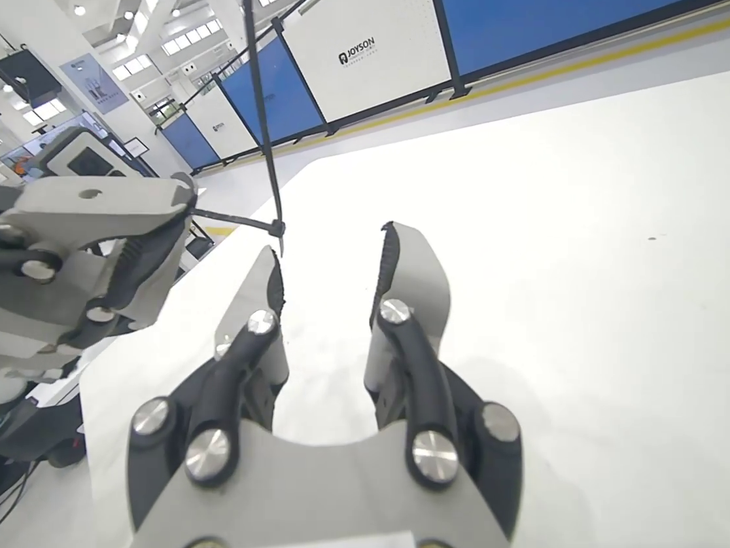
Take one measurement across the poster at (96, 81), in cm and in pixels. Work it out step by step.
True span: about 40.5 cm
Edges: (83, 93), (107, 71)
Span in the image = sqrt((107 - 83)^2 + (93 - 71)^2) = 33 px
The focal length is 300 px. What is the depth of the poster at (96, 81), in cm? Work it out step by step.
Depth = focal length * true span / span in the image = 300 * 40.5 / 33 = 368.2 cm
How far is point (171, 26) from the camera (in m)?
4.930
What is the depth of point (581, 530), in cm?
11.9
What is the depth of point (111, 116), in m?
3.671
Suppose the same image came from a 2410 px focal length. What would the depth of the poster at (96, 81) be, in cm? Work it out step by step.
Depth = focal length * true span / span in the image = 2410 * 40.5 / 33 = 2957.7 cm
